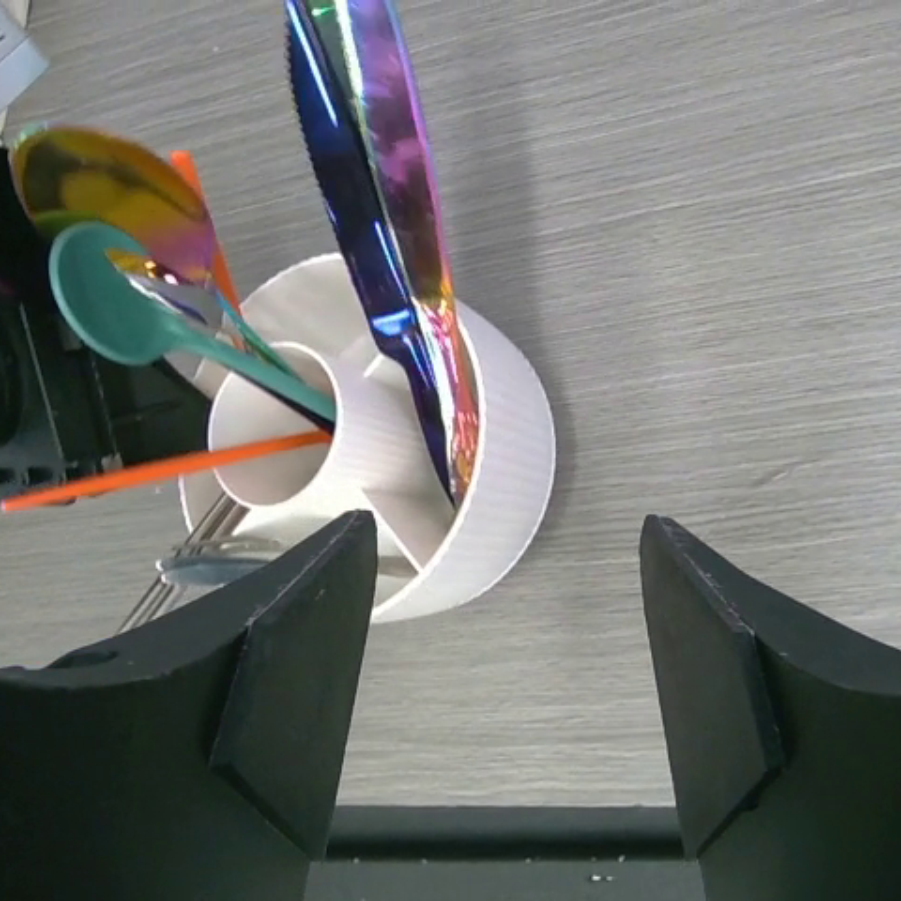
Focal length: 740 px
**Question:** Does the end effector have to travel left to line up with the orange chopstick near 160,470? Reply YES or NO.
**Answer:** YES

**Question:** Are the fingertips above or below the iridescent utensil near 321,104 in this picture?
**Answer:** In the picture, the fingertips are below the iridescent utensil near 321,104.

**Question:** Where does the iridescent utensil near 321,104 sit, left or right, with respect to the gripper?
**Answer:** The answer is left.

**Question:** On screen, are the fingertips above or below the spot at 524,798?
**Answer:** The fingertips appear above the spot at 524,798 in the picture.

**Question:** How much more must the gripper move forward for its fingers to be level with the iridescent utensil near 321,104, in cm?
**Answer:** 13.8 cm forward.

